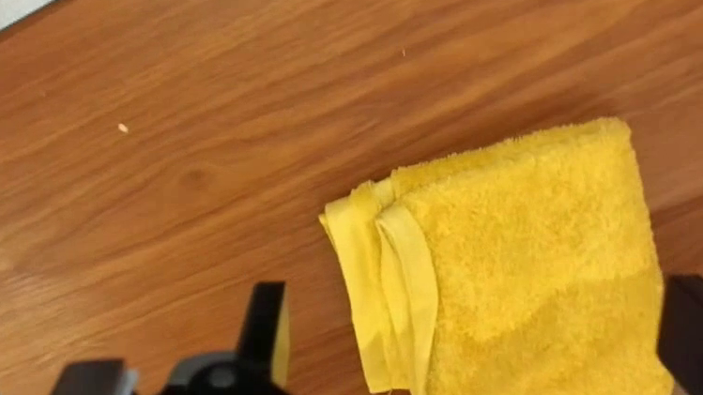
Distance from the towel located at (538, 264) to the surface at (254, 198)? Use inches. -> It comes to 6.8 inches.
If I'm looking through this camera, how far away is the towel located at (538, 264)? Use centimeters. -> It's 40.1 centimeters away.
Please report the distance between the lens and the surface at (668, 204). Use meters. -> Its depth is about 0.400 meters.
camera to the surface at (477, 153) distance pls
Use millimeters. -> About 390 millimeters.
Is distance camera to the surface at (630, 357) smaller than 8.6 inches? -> no
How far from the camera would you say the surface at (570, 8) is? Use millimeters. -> Estimated at 368 millimeters.
